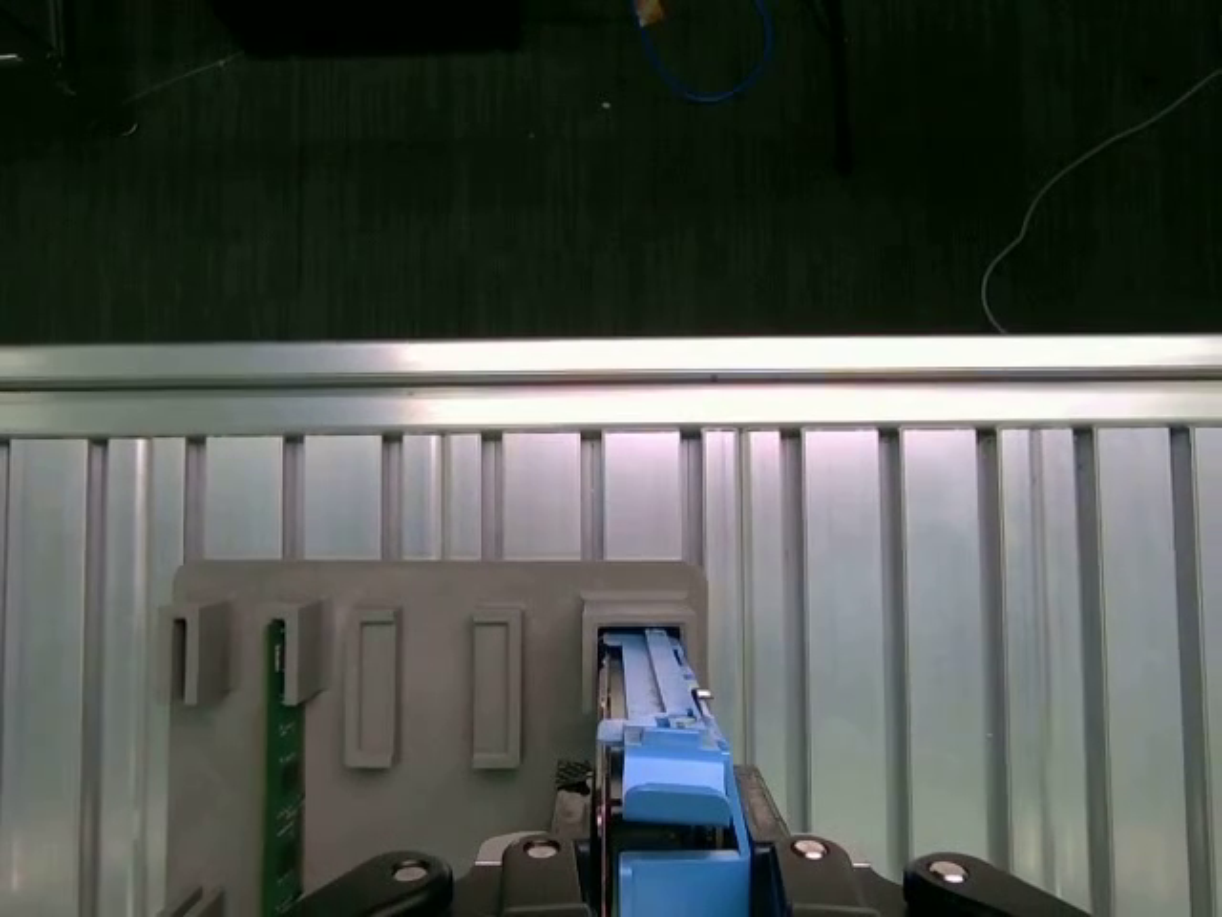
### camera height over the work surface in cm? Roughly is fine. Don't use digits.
Thirty centimetres.

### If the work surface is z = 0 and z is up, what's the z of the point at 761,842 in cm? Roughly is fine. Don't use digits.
Eighteen centimetres.

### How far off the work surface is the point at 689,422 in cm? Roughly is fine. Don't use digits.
Zero centimetres.

